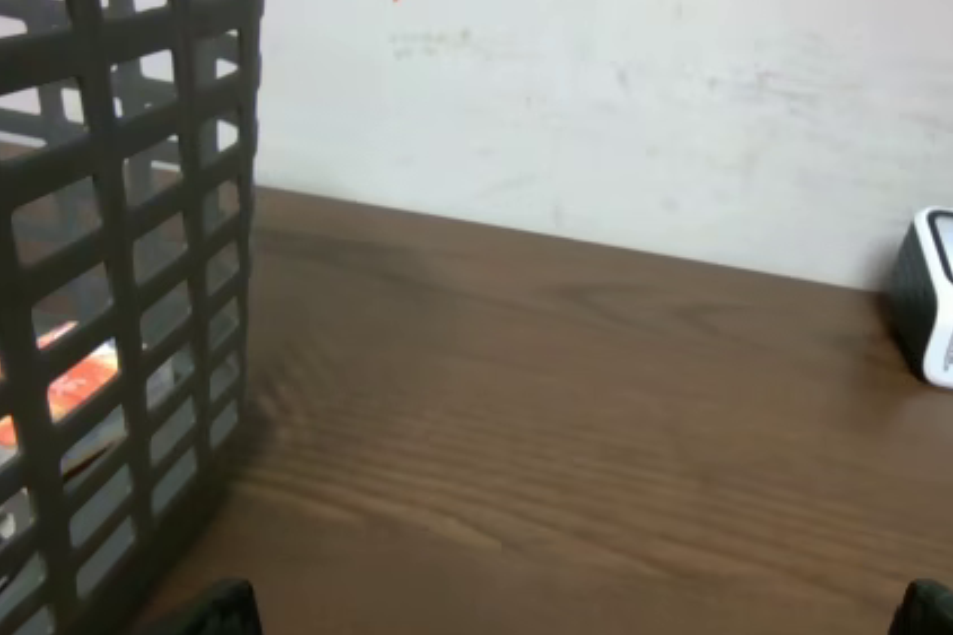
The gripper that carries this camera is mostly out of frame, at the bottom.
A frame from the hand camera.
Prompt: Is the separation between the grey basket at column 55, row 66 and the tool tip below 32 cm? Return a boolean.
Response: True

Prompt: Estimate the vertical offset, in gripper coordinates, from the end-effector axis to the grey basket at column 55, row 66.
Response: 6.0 cm up

